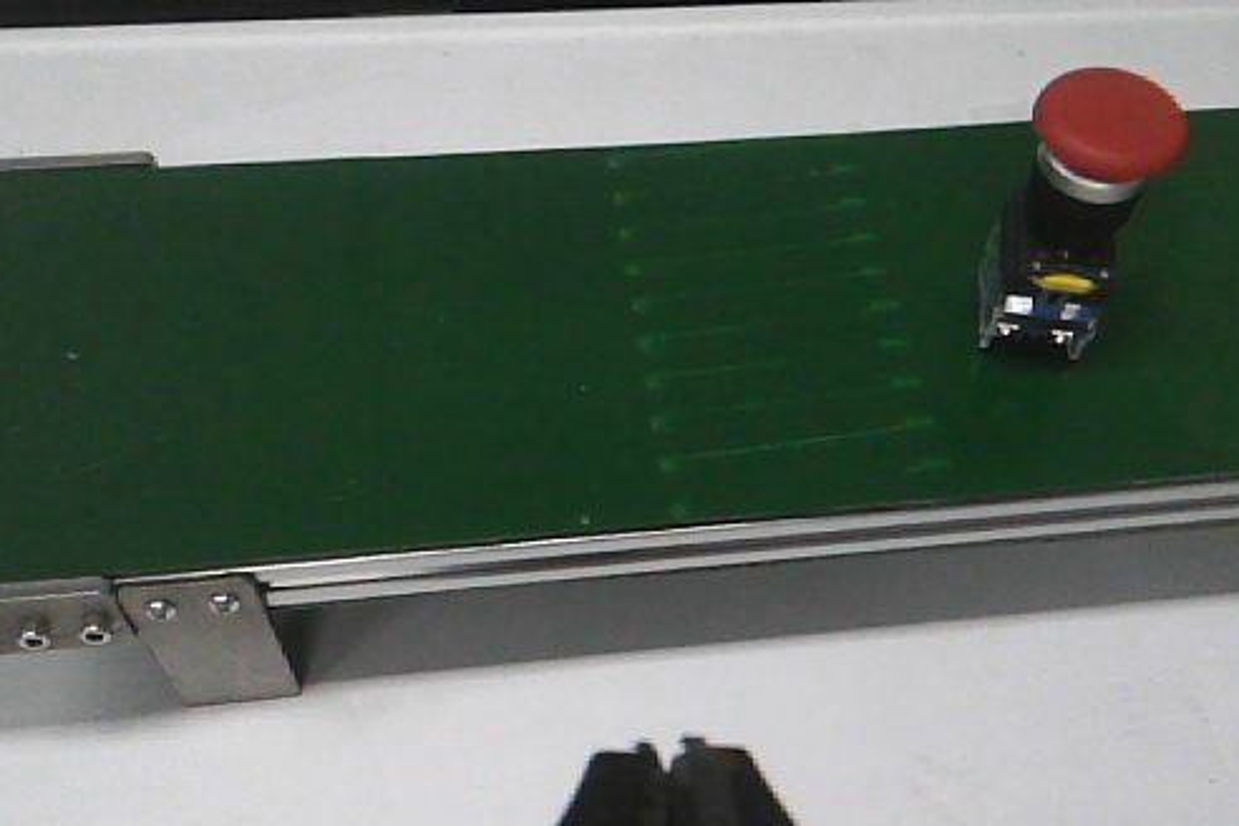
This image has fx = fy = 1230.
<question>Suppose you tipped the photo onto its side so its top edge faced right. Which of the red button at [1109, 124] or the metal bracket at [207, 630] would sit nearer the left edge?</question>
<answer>the metal bracket</answer>
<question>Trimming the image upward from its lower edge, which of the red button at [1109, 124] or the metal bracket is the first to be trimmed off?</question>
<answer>the metal bracket</answer>
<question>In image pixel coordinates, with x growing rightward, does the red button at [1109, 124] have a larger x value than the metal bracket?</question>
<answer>yes</answer>
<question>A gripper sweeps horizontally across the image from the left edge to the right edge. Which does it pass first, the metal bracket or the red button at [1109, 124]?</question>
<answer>the metal bracket</answer>
